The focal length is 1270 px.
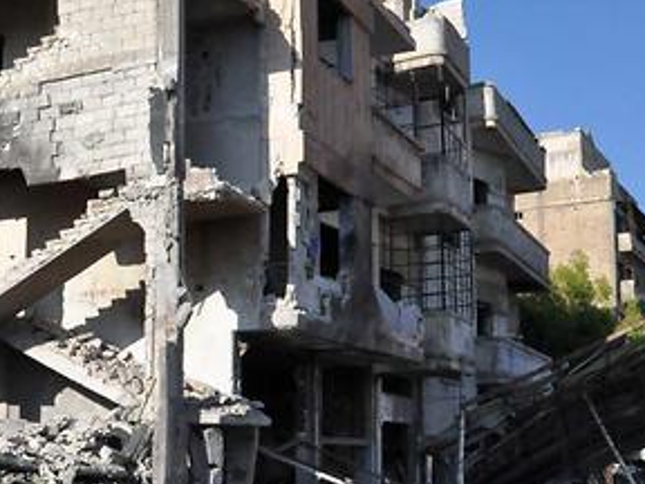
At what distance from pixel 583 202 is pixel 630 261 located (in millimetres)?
4148

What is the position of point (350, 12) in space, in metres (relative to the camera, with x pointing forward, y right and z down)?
(25.50, 0.52, -4.51)

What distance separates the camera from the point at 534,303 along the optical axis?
4456 cm

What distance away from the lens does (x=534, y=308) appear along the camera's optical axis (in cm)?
4429

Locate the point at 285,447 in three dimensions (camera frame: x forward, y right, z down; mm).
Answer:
(23566, -678, 3806)

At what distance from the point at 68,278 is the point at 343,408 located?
7925 mm

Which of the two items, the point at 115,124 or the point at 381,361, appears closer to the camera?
the point at 115,124

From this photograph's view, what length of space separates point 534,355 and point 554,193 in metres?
19.6

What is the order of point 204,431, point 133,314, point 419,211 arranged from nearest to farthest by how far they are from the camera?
point 204,431 < point 133,314 < point 419,211

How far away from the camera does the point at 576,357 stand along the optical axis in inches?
987

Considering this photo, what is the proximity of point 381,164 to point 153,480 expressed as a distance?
10495mm

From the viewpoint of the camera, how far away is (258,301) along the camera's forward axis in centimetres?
2194

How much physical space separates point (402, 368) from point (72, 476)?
12785mm

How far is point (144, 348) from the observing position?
72.5 feet

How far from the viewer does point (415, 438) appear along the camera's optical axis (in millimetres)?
29583

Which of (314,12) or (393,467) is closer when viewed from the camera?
(314,12)

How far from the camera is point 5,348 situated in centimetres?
2355

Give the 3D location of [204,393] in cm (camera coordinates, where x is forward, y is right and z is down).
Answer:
(2017, -187, 242)

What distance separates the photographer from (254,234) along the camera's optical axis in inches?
880

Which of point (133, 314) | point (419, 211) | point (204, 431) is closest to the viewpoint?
point (204, 431)

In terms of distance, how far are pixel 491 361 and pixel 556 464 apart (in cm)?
476

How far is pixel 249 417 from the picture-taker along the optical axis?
19490 mm

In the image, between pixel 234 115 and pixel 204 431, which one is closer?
pixel 204 431
